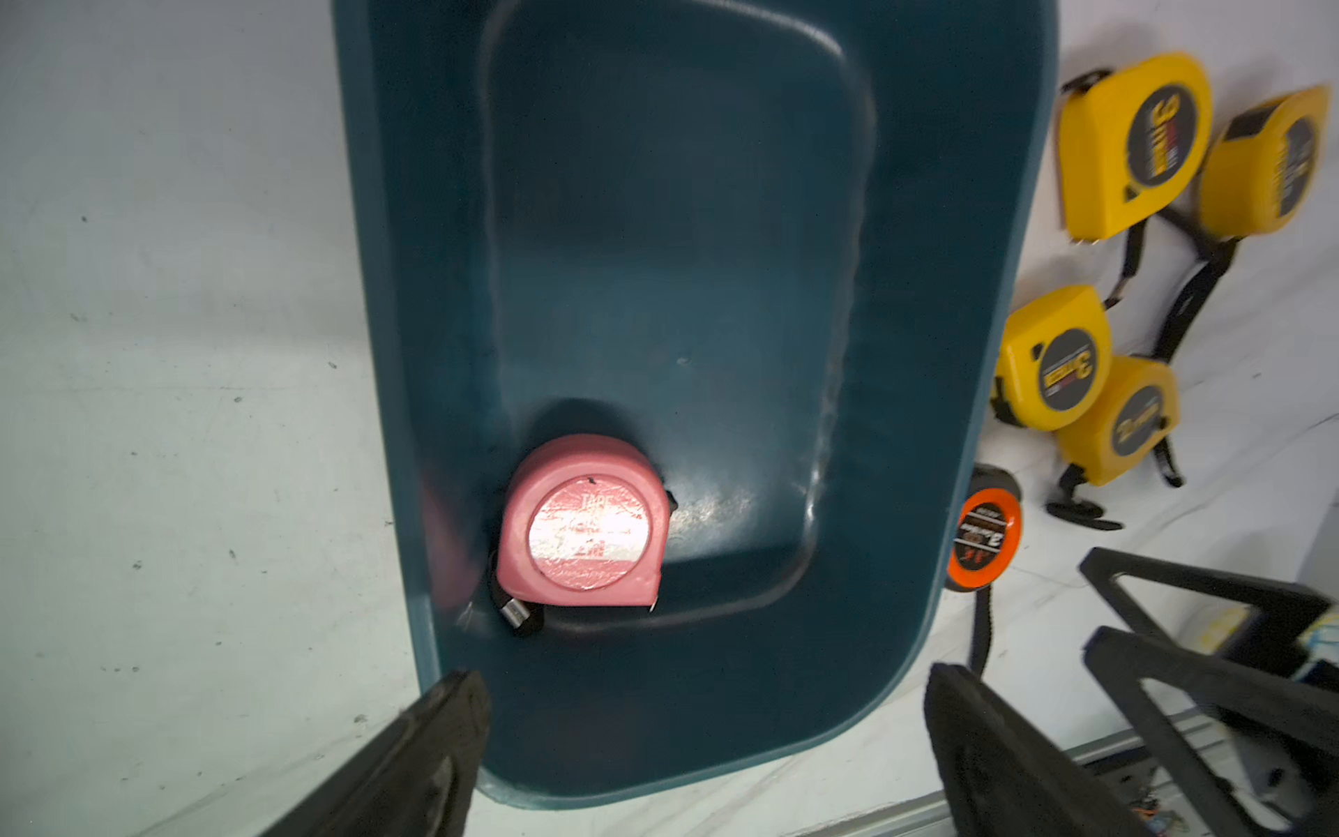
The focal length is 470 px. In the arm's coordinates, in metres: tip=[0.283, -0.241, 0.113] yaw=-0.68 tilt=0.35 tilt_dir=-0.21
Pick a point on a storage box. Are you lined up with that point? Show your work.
Storage box: pixel (964, 289)
Going straight down, the gripper lands at: (620, 505)
Offset right in the image ~ 0.105 m
Offset up in the image ~ 0.068 m
Image right, in the arm's axes = (cos(yaw), sin(yaw)) = (cos(-0.68), sin(-0.68)) = (0.778, -0.629)
Image up, in the arm's axes = (-sin(yaw), cos(yaw)) = (0.629, 0.778)
Move = offset right * image right + offset up * image up = 0.105 * (0.778, -0.629) + 0.068 * (0.629, 0.778) = (0.124, -0.013) m
Goal = tip + move = (0.283, -0.241) + (0.124, -0.013) = (0.407, -0.254) m
Length of the move = sqrt(0.124**2 + (-0.013)**2) = 0.125 m
Lined up (within 0.02 m)? 0.125 >= 0.02, so no
